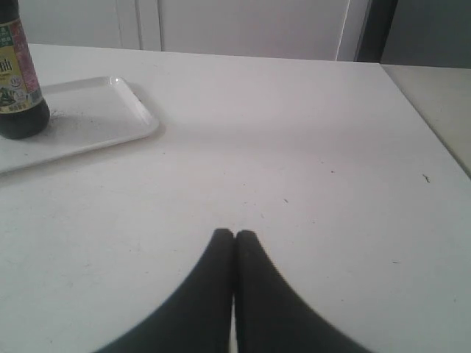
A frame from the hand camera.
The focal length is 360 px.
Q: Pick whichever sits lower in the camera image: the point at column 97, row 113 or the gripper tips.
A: the gripper tips
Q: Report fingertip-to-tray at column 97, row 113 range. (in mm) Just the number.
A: 434
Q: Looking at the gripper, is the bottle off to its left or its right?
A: left
